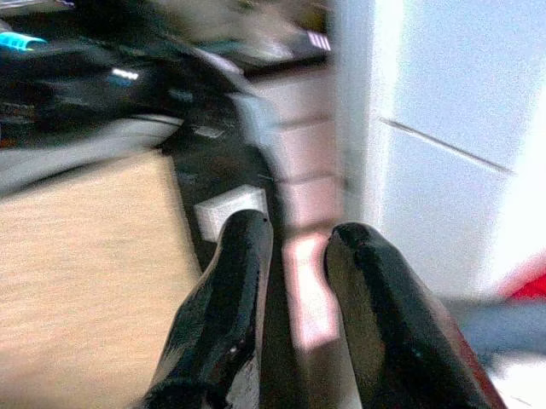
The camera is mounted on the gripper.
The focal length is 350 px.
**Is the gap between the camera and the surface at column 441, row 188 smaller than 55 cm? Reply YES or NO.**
YES.

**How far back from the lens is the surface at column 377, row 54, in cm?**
26.7 cm.

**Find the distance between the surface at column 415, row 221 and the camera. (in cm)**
29.8 cm.

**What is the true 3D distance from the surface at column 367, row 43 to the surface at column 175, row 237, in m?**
0.252 m.

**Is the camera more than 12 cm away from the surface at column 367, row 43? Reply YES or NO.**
YES.

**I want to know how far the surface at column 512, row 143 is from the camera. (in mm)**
201 mm.

